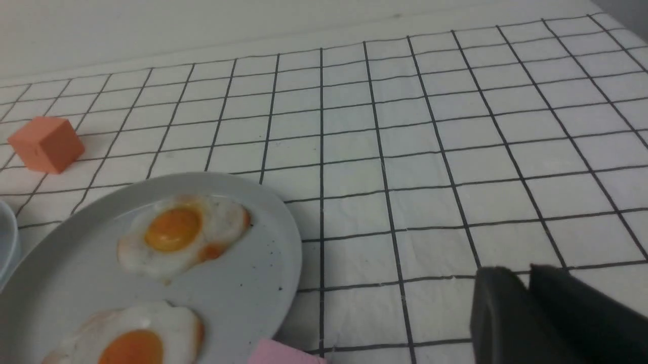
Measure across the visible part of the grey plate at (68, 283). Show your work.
Real size ≈ 18.2 cm
Opposite edges: (17, 268), (300, 267)
Size in the image = √((300 − 17)² + (268 − 267)²) = 283 px
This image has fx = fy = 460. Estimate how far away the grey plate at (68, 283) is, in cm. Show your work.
Depth = focal length × real size / size in the image = 460 × 18.2 / 283 = 29.6 cm
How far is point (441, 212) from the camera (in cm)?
31.3
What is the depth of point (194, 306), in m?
0.278
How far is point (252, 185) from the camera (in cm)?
33.1
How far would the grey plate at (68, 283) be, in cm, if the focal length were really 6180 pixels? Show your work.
Depth = focal length × real size / size in the image = 6180 × 18.2 / 283 = 397.4 cm
